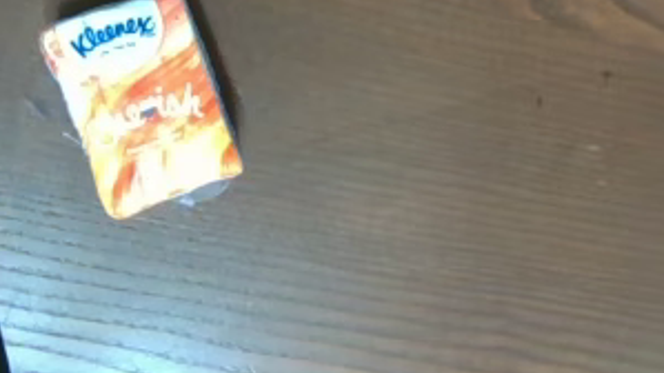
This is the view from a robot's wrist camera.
The width across the small orange tissue pack works out to 51 mm.
Measured end to end, the small orange tissue pack is approximately 74 mm.
